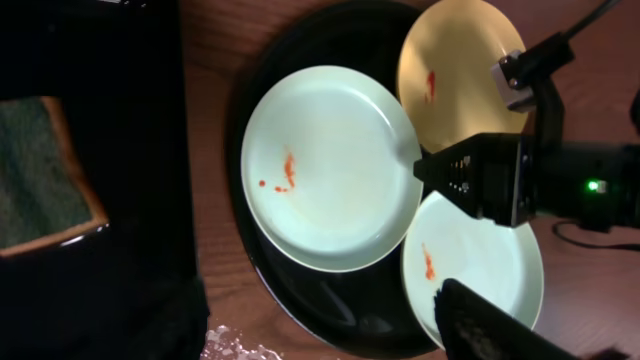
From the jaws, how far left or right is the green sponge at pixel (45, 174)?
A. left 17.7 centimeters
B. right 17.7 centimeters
A
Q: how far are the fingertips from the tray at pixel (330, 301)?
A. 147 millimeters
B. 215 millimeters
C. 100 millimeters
B
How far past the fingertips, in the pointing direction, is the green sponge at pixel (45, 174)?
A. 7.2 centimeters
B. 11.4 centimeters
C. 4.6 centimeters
B
